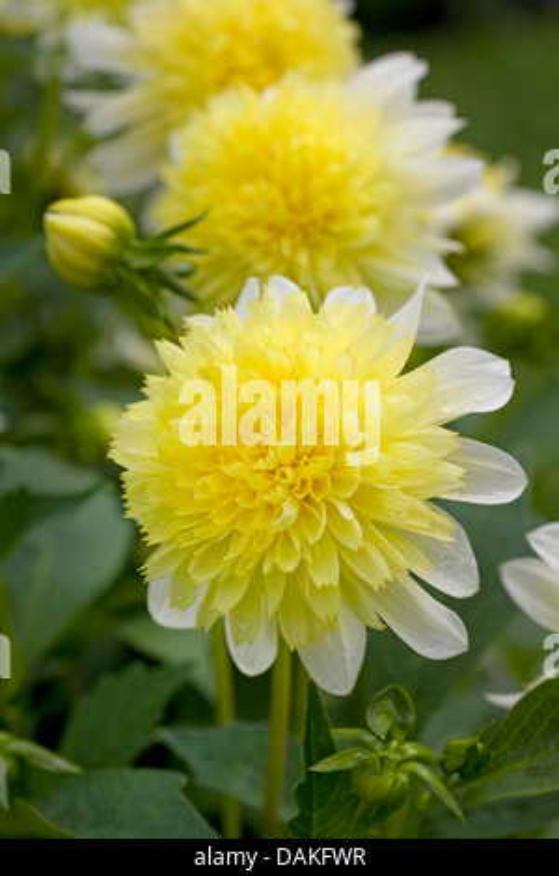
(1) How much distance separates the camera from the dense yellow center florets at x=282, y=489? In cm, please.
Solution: 37.3 cm
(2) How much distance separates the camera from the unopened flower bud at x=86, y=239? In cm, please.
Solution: 44.9 cm
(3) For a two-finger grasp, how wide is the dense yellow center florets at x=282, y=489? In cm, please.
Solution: 7.7 cm
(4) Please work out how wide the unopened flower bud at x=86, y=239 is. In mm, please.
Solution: 25 mm
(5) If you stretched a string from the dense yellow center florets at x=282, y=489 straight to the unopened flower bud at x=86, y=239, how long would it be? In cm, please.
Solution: 11.1 cm
